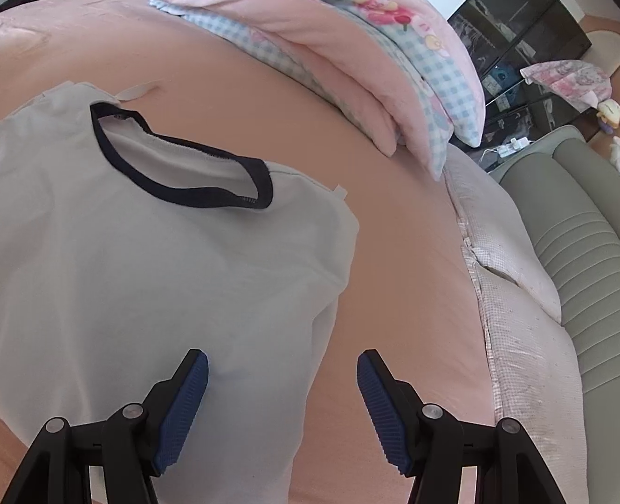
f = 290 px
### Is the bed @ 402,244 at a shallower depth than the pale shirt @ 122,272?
No

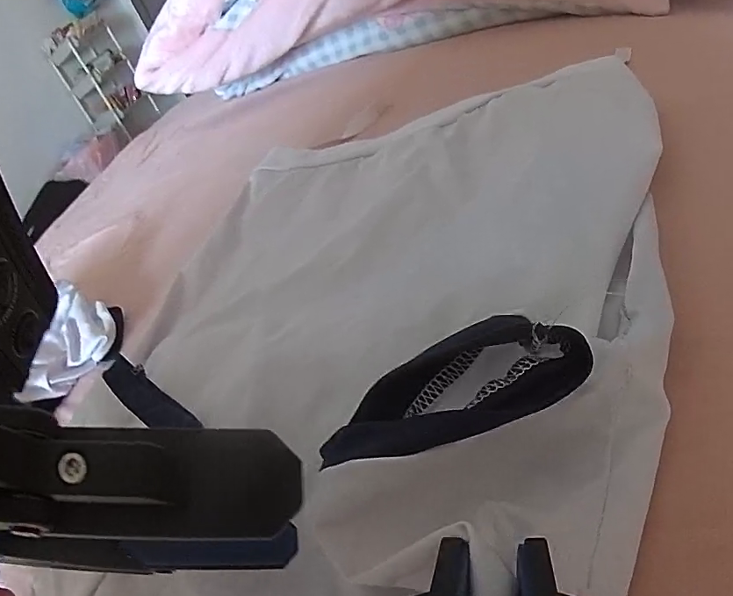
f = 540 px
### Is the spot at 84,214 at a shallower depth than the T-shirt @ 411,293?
No

